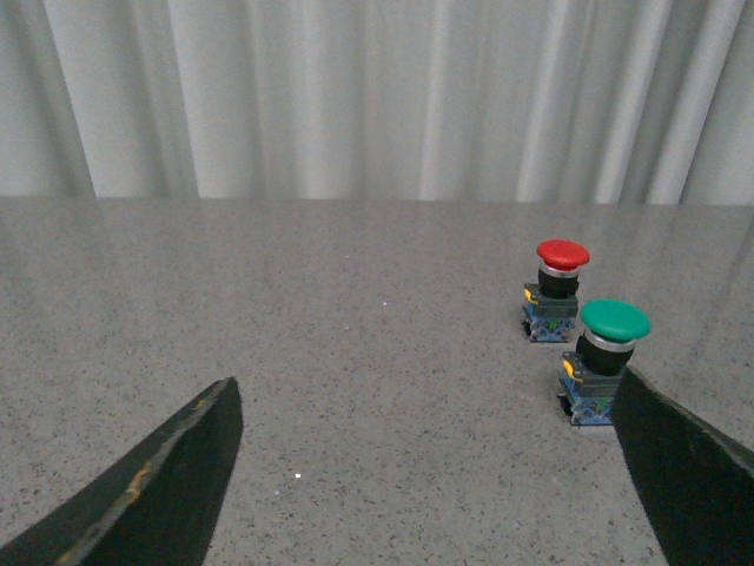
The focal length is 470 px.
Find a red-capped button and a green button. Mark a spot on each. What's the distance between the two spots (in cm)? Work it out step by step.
Red-capped button: at (561, 254), depth ≈ 34.6 cm
Green button: at (610, 318), depth ≈ 27.2 cm
Offset in the image plane ≈ 4.3 cm
Depth offset = 34.6 − 27.2 = 7.4 cm
Total distance = √(offset in the image plane² + depth offset²) = √(4.3² + 7.4²) = 8.6 cm
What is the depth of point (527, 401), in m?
0.32
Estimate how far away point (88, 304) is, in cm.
42.5
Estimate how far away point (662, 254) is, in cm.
52.6
